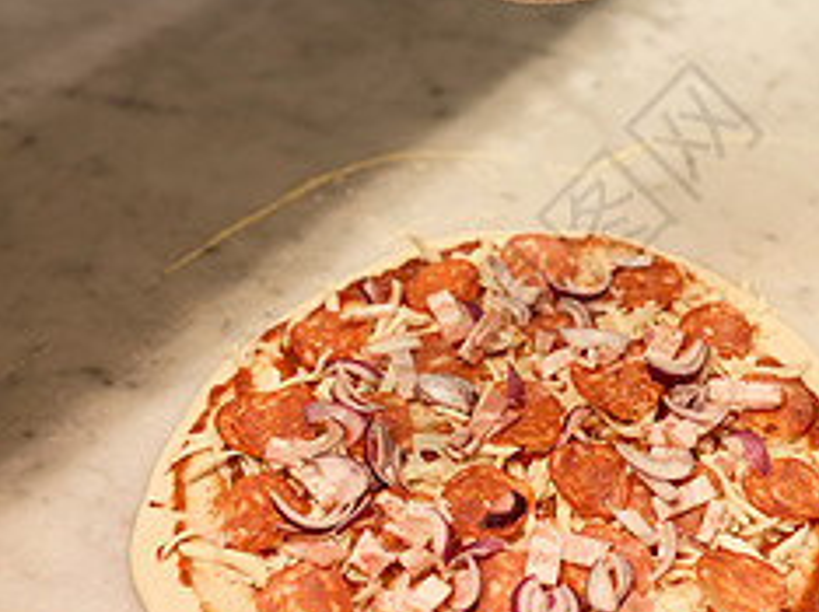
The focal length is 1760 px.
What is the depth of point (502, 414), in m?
0.836
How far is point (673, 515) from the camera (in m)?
0.805
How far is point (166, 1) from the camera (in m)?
1.150
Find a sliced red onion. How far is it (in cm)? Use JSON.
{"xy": [320, 515], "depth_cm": 79.6}
